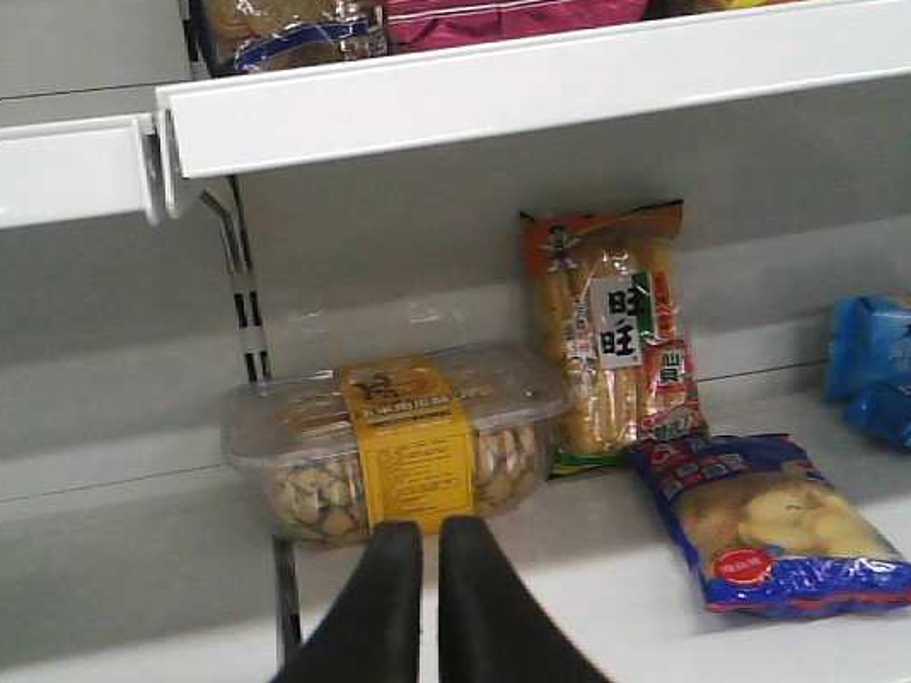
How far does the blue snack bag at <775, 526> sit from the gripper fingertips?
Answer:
42.0 cm.
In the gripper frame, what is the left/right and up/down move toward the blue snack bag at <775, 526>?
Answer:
20.4 cm right, 18.4 cm down.
